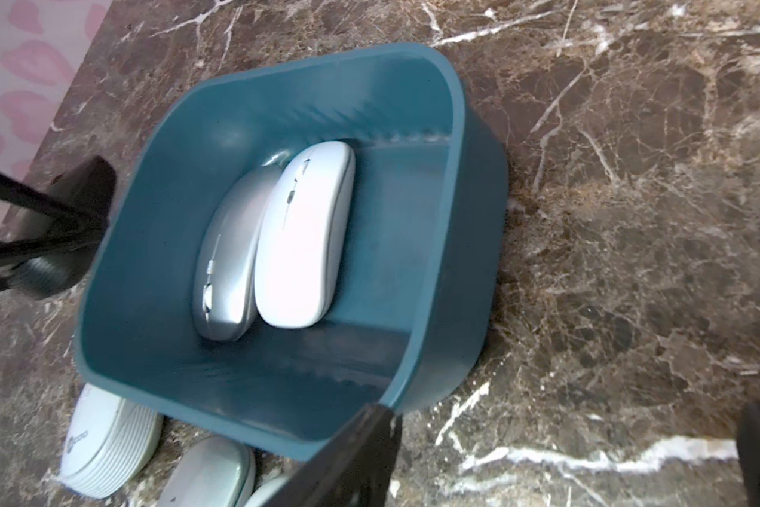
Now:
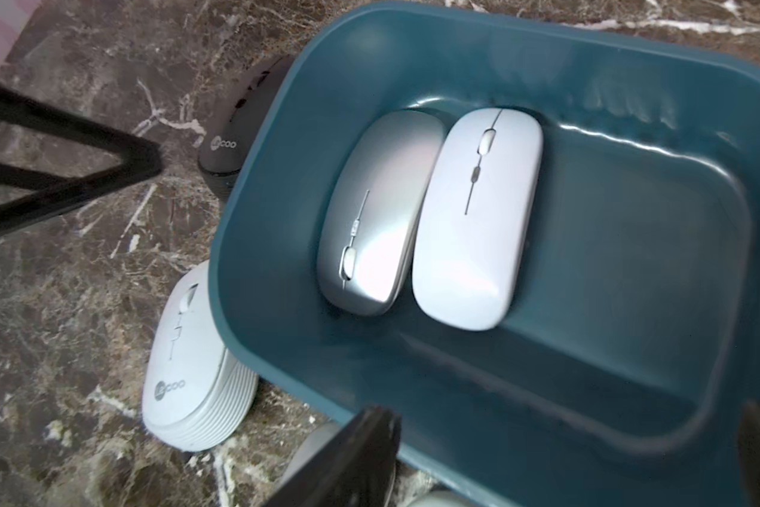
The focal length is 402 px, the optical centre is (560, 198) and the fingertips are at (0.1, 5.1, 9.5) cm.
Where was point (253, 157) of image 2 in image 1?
[114, 226]
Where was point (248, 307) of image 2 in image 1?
[118, 348]
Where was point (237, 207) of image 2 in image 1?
[102, 268]
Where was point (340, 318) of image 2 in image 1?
[214, 348]
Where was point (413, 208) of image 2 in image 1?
[254, 239]
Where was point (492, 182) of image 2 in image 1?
[304, 199]
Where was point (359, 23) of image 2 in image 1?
[188, 103]
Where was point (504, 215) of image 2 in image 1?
[313, 223]
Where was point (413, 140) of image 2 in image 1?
[260, 186]
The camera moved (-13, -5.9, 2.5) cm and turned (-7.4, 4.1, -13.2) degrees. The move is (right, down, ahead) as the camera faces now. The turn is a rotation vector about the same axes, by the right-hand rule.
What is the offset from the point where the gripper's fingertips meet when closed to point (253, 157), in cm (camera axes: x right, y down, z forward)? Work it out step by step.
Match in image 1: (114, 226)
Lens distortion: small
Corrected for the turn = (114, 226) rotated by (7.4, -4.1, 13.2) degrees = (48, 57)
Parallax in x = 48 − 253 = -205 px
Pixels from centre = 48 − 560 = -512 px
Depth = (focal length × move right − pixels from centre × move ahead) / parallax = (402 × (-13) − (-512) × 2.5) / (-205) = (-5226 − (-1280)) / (-205) = -3946 / (-205) = 19.2 cm
Right of the camera ≈ -14.7 cm
Down from the camera ≈ -1.8 cm
From the fingertips = (right, down, depth) − fingertips = (-14.7, -1.8, 19.2) − (0.1, 5.1, 9.5) = (-14.8, -6.9, 9.7) cm
Between the fingers? no
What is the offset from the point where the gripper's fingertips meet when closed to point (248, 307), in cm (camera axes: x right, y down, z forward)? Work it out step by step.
Match in image 1: (118, 348)
Lens distortion: small
Corrected for the turn = (118, 348) rotated by (7.4, -4.1, 13.2) degrees = (42, 189)
Parallax in x = 42 − 248 = -206 px
Pixels from centre = 42 − 560 = -518 px
Depth = (focal length × move right − pixels from centre × move ahead) / parallax = (402 × (-13) − (-518) × 2.5) / (-206) = (-5226 − (-1295)) / (-206) = -3931 / (-206) = 19.1 cm
Right of the camera ≈ -14.8 cm
Down from the camera ≈ 4.8 cm
From the fingertips = (right, down, depth) − fingertips = (-14.8, 4.8, 19.1) − (0.1, 5.1, 9.5) = (-14.9, -0.3, 9.6) cm
Between the fingers? no
